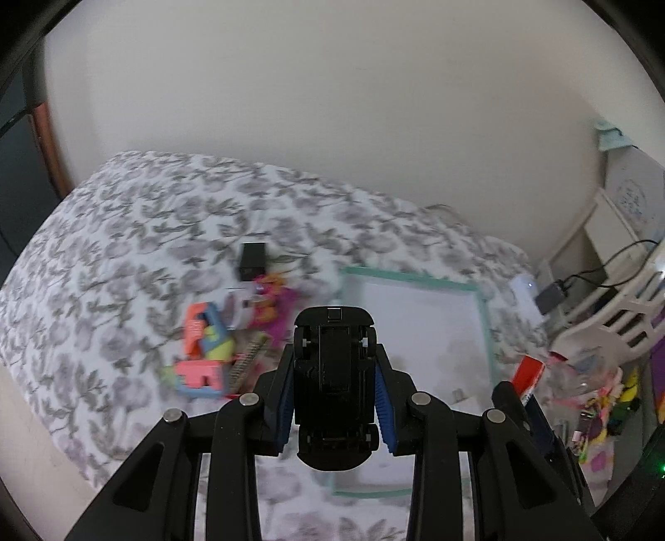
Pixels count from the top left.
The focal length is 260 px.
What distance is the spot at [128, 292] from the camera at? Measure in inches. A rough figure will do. 12
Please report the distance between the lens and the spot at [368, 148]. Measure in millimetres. 480
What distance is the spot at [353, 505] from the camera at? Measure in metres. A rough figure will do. 0.21
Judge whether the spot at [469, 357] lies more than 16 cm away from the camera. yes
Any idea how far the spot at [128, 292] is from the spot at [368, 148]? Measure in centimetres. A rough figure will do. 52
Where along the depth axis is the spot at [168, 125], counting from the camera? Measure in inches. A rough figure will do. 20
